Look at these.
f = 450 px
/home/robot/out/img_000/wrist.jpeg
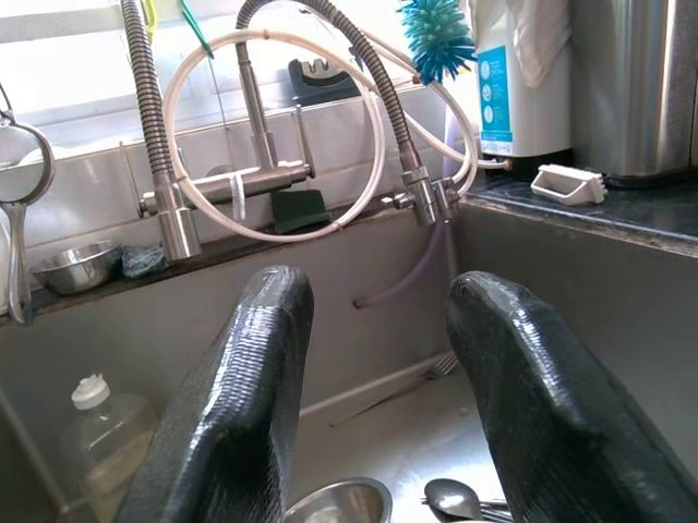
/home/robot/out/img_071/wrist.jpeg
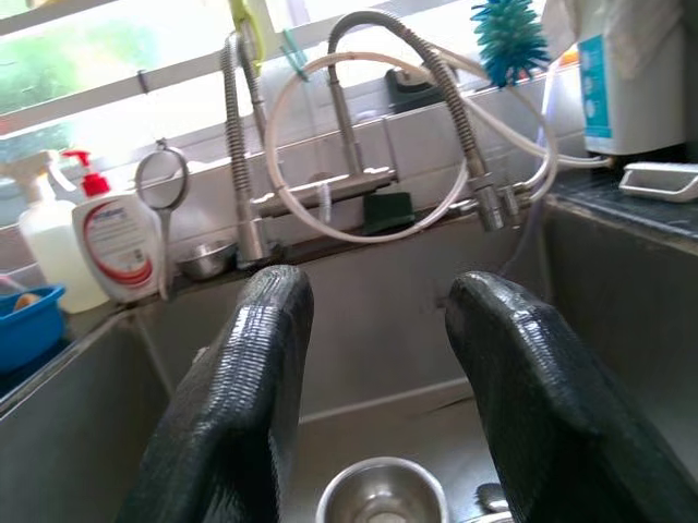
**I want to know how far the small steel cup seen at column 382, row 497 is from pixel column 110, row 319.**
Roughly 35.2 centimeters

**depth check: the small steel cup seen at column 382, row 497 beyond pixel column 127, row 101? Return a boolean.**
False

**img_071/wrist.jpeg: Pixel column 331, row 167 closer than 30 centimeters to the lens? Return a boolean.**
False

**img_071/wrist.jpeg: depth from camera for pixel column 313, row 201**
Roughly 50.3 centimeters

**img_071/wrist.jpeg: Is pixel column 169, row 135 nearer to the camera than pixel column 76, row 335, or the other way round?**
Pixel column 76, row 335

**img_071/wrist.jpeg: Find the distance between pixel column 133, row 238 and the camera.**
Roughly 50.8 centimeters

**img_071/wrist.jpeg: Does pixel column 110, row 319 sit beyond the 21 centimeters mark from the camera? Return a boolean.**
True

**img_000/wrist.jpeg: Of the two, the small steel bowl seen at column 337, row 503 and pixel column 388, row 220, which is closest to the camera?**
The small steel bowl seen at column 337, row 503

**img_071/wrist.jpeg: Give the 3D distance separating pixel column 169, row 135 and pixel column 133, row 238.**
Roughly 17.7 centimeters

